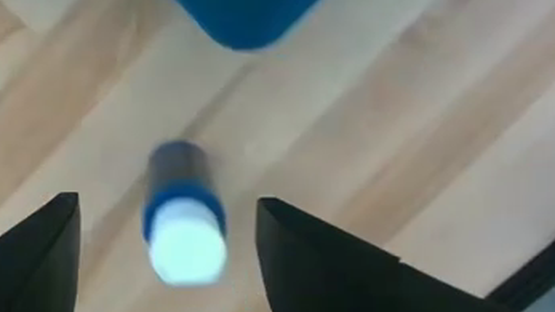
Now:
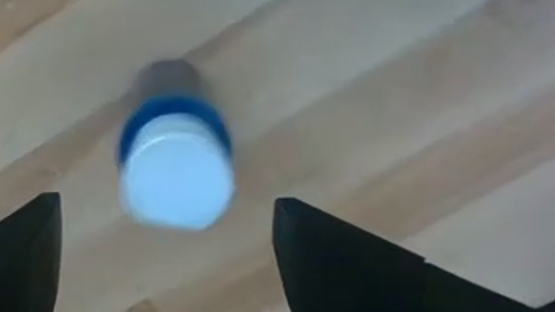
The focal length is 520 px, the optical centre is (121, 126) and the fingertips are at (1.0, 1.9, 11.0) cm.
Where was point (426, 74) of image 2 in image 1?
[374, 98]
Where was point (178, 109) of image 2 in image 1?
[177, 193]
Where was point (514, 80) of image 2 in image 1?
[445, 85]
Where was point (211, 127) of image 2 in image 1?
[206, 204]
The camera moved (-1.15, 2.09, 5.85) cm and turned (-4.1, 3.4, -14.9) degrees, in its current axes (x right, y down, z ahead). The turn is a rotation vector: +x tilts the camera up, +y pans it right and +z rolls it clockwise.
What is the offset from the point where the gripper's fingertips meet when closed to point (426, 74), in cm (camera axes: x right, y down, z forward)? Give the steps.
In image 1: (374, 98)
Lens distortion: small
Without the rotation = (374, 98) rotated by (4.1, -3.4, 14.9) degrees = (341, 123)
Shift in x = 341 - 426 = -85 px
Pixels from centre = 341 - 121 = 220 px
Depth = (focal length · move right - pixels from centre · move ahead) / shift = (520 · (-1.15) - 220 · 5.85) / (-85) = (-598 - 1287) / (-85) = -1885 / (-85) = 22.2 cm
Right of the camera ≈ 13.2 cm
Down from the camera ≈ -2.3 cm
Offset = (right, down, depth) - fingertips = (13.2, -2.3, 22.2) - (1.0, 1.9, 11.0) = (12.2, -4.2, 11.2) cm
Is that point where the fingertips would close? no
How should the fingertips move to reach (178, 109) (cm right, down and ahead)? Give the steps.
In image 1: (177, 193)
Lens distortion: small
Without the rotation = (177, 193) rotated by (4.1, -3.4, 14.9) degrees = (132, 164)
Shift in y = 164 - 109 = 55 px
Pixels from centre = 164 - 126 = 38 px
Depth = (focal length · move down - pixels from centre · move ahead) / shift = (520 · 2.09 - 38 · 5.85) / 55 = (1086.8 - 222.3) / 55 = 864.5 / 55 = 15.7 cm
Right of the camera = (x - centre x) · depth / focal length = (178 - 121) · 15.7 / 520 = 1.7 cm
Down from the camera = (y - centre y) · depth / focal length = (109 - 126) · 15.7 / 520 = -0.5 cm
Offset = (right, down, depth) - fingertips = (1.7, -0.5, 15.7) - (1.0, 1.9, 11.0) = (0.7, -2.4, 4.7) cm
Is that point where the fingertips would close? no
